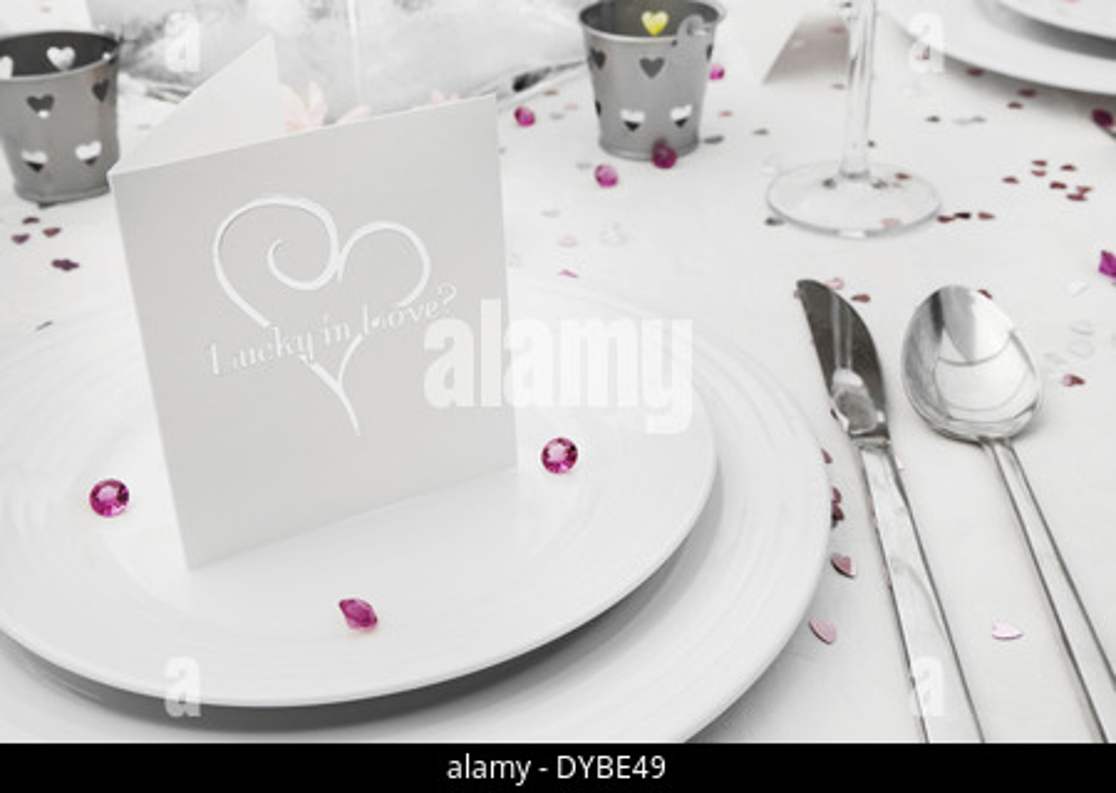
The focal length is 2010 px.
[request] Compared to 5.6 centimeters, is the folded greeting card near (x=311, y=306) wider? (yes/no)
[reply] yes
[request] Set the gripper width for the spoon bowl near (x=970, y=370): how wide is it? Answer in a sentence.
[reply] Measured across, the spoon bowl near (x=970, y=370) comes to 4.1 centimeters.
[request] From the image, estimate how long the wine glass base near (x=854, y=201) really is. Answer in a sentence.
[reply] The object referred to as the wine glass base near (x=854, y=201) is roughly 7.2 centimeters long.
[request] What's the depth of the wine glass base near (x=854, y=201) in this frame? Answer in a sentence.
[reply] From where the picture was taken, the wine glass base near (x=854, y=201) is about 84.7 centimeters away.
